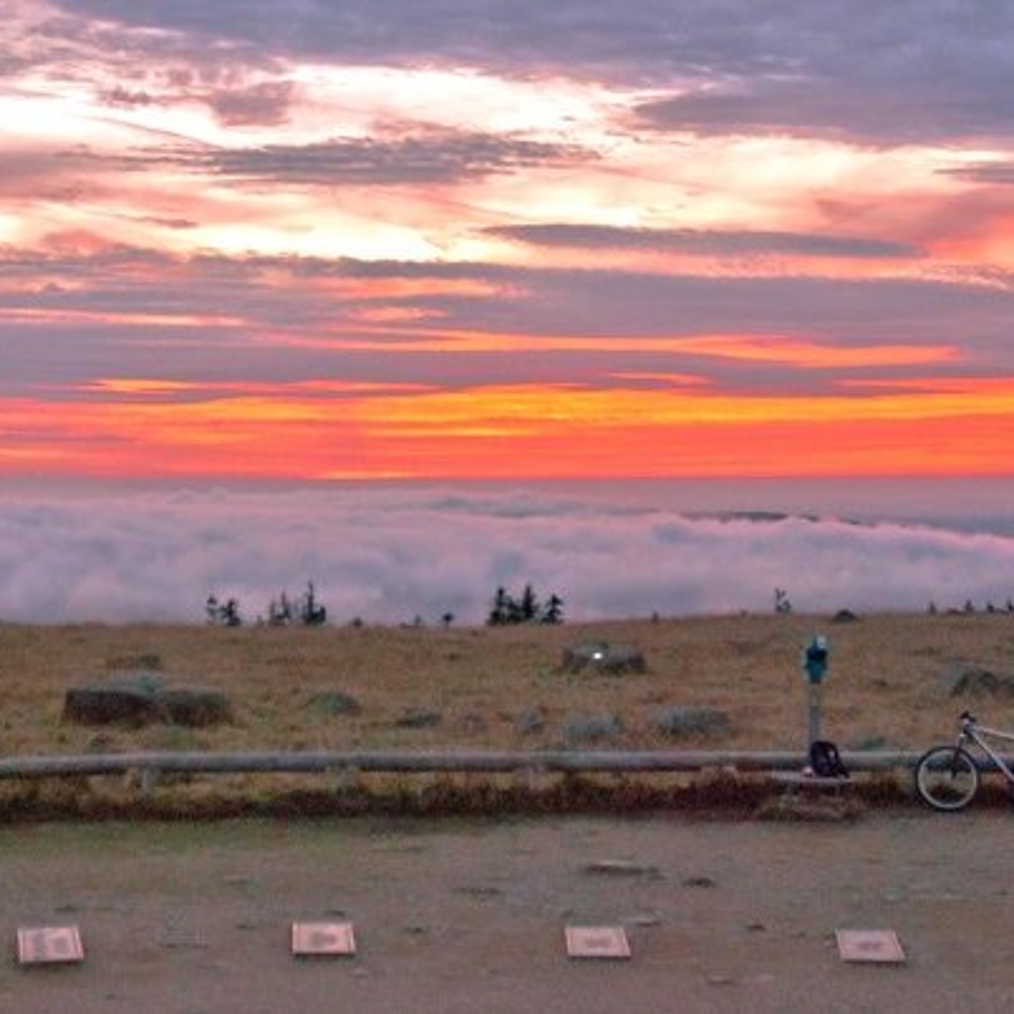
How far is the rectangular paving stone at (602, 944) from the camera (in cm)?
1367.2
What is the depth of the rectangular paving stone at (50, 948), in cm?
1335.9
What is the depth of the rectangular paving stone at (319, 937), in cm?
1359.4
